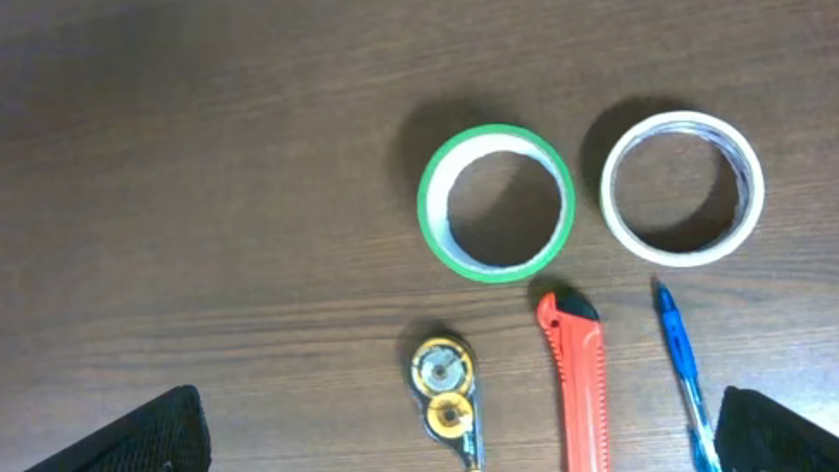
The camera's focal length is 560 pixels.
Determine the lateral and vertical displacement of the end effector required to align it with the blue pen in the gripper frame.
Jog 139 mm right and 195 mm down.
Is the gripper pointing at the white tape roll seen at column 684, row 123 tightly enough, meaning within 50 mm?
no
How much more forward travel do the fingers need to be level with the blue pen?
About 175 mm along the axis.
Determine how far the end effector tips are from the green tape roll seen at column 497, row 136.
Approximately 241 mm.
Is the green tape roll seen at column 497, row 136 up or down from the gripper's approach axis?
It's down in the gripper's frame.
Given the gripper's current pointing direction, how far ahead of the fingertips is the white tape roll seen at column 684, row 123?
That'd be 252 mm.
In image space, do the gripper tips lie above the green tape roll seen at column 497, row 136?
No.
